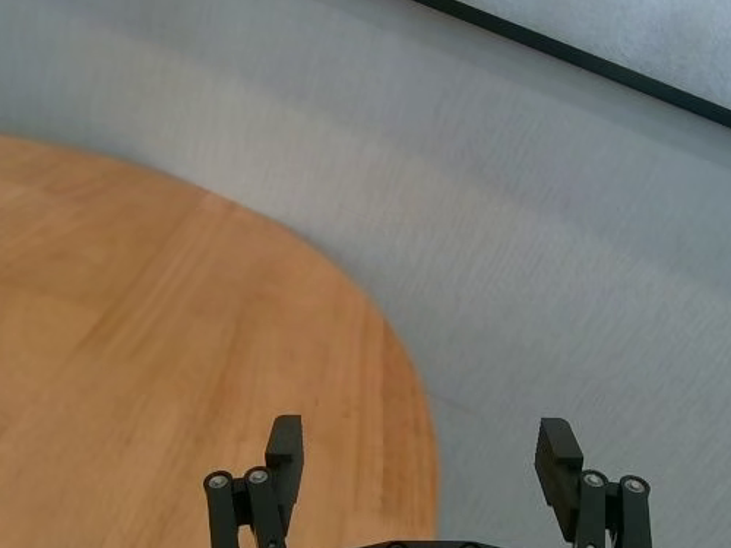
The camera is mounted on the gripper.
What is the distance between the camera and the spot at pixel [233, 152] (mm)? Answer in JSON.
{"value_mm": 580}
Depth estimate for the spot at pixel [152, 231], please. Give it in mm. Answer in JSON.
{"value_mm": 500}
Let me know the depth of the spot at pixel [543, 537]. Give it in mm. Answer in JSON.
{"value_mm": 652}
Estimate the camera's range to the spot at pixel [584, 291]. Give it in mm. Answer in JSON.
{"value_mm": 531}
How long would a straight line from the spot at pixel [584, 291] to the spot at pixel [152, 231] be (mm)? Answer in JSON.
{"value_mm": 391}
